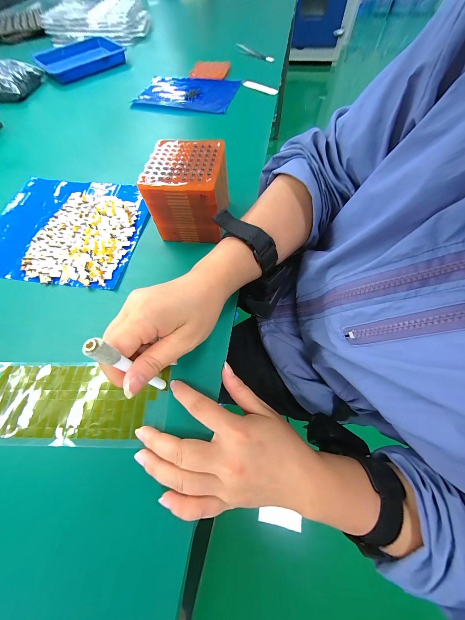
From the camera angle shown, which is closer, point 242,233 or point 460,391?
point 460,391

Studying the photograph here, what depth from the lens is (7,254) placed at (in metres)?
0.292

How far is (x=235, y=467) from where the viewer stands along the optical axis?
0.525ft

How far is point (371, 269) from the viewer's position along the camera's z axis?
175 mm

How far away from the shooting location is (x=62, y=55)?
566mm

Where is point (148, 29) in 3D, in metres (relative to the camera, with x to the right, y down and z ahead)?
(-0.255, -0.848, 0.638)

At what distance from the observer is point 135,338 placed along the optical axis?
0.141 meters

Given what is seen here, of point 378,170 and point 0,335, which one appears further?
point 0,335

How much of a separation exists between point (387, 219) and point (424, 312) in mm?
74

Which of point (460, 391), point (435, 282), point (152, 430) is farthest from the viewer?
point (152, 430)

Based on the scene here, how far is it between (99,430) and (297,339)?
0.790ft

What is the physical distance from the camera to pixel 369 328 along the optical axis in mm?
181

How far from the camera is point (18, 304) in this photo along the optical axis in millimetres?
258

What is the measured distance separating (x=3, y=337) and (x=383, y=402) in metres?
0.398

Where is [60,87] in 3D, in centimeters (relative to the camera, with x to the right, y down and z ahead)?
(-42.5, -55.0, 52.2)

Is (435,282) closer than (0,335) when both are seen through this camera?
Yes

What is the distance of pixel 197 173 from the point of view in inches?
8.86

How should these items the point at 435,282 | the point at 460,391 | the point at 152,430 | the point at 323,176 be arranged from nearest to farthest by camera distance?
the point at 460,391, the point at 435,282, the point at 152,430, the point at 323,176

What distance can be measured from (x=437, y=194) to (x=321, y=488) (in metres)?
0.228

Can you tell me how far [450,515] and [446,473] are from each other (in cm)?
3.1

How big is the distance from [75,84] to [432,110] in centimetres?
78.1

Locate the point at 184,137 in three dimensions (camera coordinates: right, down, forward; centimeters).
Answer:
(-10.6, -38.2, 46.8)

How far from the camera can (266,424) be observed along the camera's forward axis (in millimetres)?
180
